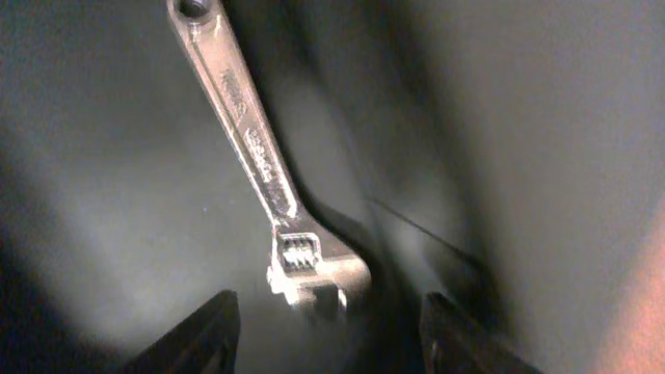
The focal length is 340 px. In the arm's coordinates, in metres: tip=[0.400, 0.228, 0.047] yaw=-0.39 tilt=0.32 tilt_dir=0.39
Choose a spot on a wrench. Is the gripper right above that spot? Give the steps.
Wrench: at (315, 263)
Going straight down, the gripper lands at: (301, 243)
Offset right in the image ≈ 0.006 m
Offset up in the image ≈ -0.009 m
Image right, in the arm's axes = (cos(yaw), sin(yaw)) = (cos(-0.39), sin(-0.39)) = (0.925, -0.380)
Image up, in the arm's axes = (-sin(yaw), cos(yaw)) = (0.380, 0.925)
Move = offset right × image right + offset up × image up = 0.006 × (0.925, -0.380) + (-0.009) × (0.380, 0.925) = (0.002, -0.011) m
New position = tip + move = (0.400, 0.228) + (0.002, -0.011) = (0.402, 0.217) m
Distance to move = √(0.002² + (-0.011)²) = 0.011 m
Lined up (within 0.02 m)? 0.011 < 0.02, so yes
